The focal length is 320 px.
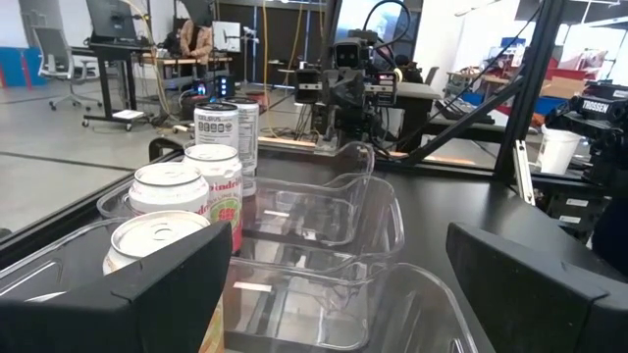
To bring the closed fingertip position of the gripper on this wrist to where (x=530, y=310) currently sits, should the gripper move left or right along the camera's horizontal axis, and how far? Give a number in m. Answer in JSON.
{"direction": "right", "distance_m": 0.040}

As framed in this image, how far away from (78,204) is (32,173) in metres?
2.62

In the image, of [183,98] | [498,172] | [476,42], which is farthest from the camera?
[183,98]

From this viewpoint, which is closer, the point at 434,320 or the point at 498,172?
the point at 434,320

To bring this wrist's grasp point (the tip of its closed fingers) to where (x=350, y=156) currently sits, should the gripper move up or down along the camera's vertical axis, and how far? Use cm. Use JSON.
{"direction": "up", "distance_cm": 7.5}

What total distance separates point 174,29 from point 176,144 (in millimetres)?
3662

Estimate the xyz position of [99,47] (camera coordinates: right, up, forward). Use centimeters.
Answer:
(-240.6, 147.5, 348.6)

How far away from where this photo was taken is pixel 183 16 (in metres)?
3.69

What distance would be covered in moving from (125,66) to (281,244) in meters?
4.18

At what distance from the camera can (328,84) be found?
21.10 inches

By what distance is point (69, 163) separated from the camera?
8.426ft

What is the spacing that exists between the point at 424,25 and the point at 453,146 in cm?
291.8

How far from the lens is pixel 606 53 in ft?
10.64

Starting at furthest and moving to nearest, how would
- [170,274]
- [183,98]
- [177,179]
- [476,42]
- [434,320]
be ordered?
[183,98] > [476,42] > [177,179] > [434,320] > [170,274]

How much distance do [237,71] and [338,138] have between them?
11.221ft

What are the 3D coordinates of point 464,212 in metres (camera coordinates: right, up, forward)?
(0.261, -0.056, 0.558)

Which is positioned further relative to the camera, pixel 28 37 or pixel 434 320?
pixel 28 37

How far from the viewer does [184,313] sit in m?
0.07

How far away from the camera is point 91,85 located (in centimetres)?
448.8

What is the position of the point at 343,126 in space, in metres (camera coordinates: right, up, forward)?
(0.063, 0.127, 0.741)

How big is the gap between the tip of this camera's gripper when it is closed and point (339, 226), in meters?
0.37

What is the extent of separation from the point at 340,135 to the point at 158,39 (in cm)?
395.1

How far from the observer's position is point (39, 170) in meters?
2.41

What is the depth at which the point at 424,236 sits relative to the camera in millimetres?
469

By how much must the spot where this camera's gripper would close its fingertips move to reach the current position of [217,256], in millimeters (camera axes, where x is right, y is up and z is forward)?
(-38, -3, -19)

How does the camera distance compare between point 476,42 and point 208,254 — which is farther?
point 476,42

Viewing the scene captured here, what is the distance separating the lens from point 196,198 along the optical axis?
27.0 cm
